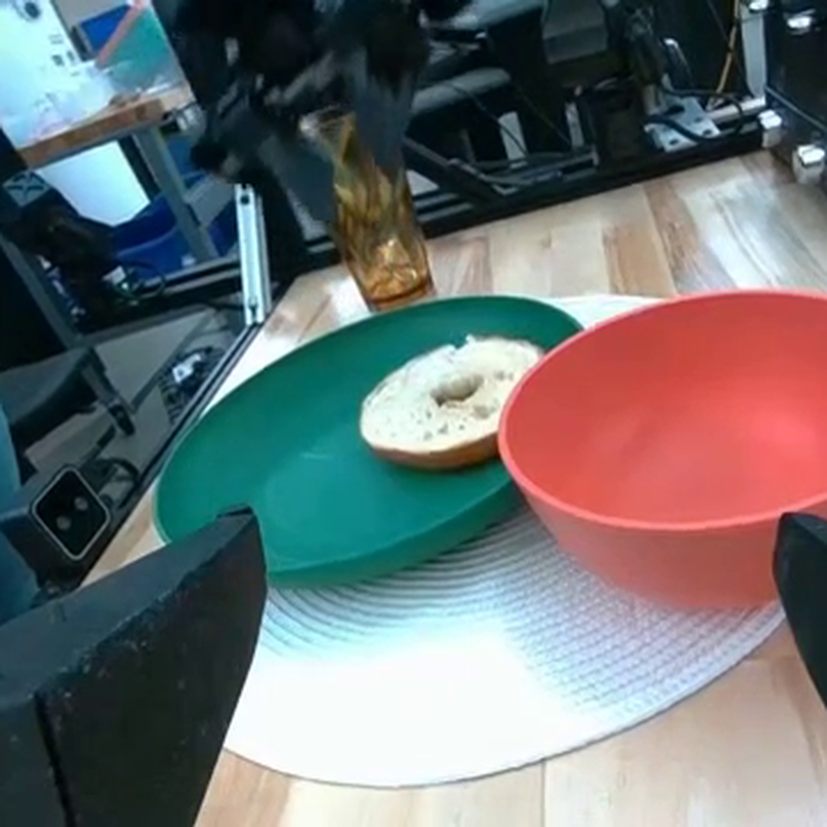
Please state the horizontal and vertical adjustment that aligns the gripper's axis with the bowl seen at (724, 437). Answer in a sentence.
It's 10.8 cm right and 6.7 cm down in the gripper's frame.

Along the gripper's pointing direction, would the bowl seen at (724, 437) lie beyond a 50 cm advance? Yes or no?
no

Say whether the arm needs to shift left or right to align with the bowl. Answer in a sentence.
To grasp the bowl, the jaws have to slide right.

